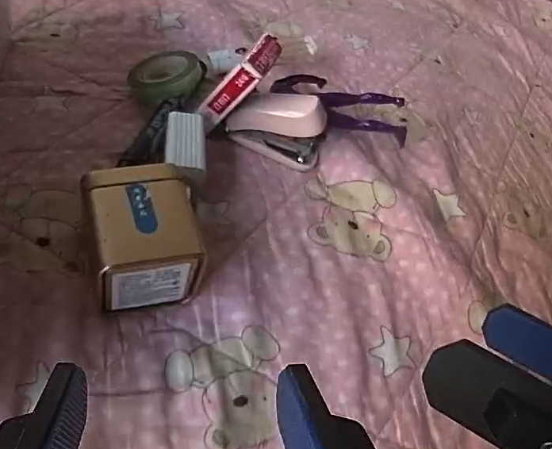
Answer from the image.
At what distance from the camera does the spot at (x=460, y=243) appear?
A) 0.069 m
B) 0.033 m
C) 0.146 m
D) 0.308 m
D) 0.308 m
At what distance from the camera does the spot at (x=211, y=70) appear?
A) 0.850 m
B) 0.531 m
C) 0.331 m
C) 0.331 m
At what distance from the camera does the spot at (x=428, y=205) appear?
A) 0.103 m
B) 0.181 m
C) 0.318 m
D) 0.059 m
C) 0.318 m
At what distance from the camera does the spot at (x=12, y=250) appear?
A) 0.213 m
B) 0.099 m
A) 0.213 m
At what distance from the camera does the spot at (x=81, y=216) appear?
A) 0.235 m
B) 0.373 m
A) 0.235 m
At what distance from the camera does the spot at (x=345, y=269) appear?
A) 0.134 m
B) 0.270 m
B) 0.270 m
